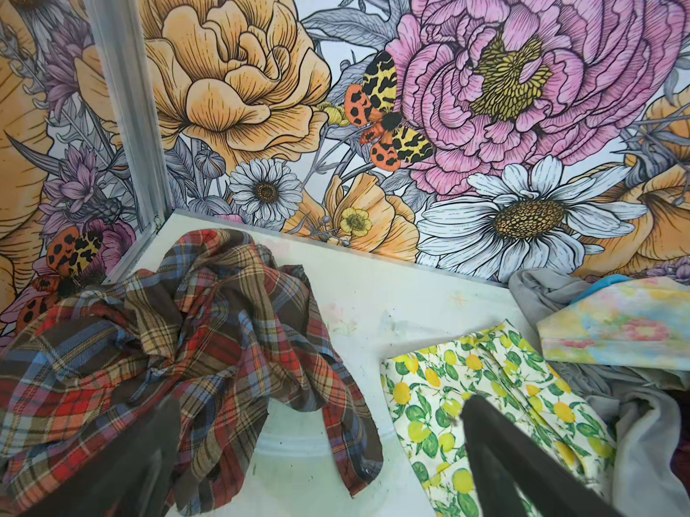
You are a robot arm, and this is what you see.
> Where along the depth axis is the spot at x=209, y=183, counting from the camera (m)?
It's 0.491 m away.
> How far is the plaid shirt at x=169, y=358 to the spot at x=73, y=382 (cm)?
6.3 cm or so.
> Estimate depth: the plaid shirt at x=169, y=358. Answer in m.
I'd say 0.237 m.
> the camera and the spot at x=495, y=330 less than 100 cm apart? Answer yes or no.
Yes.
